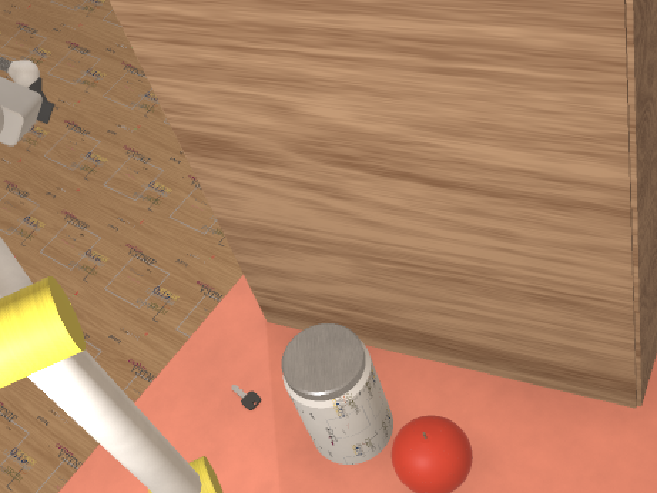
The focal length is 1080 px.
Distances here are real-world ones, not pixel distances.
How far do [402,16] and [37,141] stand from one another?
7.340 ft

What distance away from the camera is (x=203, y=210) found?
2.551 m

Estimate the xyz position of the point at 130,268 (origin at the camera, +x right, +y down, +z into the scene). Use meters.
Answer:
(-0.461, 0.051, 2.491)

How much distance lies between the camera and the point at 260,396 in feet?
3.904

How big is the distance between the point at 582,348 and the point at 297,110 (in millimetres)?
361

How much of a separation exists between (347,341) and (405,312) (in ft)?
0.324

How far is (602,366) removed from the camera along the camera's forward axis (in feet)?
3.437

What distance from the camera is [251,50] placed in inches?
34.22

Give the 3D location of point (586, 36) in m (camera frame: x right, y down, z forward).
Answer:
(0.169, -0.138, 0.726)

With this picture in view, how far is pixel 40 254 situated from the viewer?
258.8 cm

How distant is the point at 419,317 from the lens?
110.7 centimetres

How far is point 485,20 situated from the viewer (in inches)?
29.46

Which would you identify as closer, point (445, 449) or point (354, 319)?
point (445, 449)

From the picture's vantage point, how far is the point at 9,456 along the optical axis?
7.355 ft

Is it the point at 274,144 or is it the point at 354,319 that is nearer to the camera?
the point at 274,144

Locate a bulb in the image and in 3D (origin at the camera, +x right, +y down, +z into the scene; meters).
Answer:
(20, 71), at (-0.329, -0.187, 1.141)

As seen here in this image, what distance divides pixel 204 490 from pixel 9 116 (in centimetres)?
40.7

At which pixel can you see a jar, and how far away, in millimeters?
(337, 393), 1011 millimeters

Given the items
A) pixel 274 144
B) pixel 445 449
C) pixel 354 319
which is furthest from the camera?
pixel 354 319
